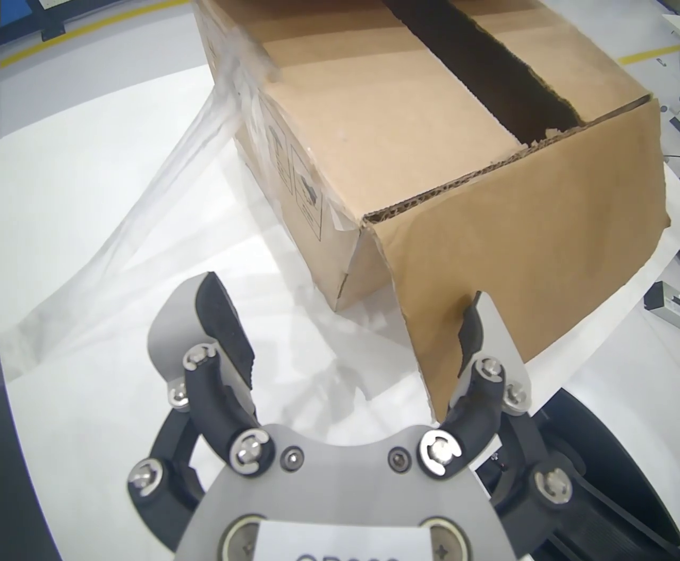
In camera coordinates, the spot at column 93, row 189 has a depth of 26.5 cm.
Comparing how far the spot at column 398, row 361 and the spot at column 165, row 337 are from the camera, the farther is the spot at column 398, row 361.
The 3D distance between the spot at column 505, row 19 and the spot at column 98, row 238 comes to 43.0 cm.
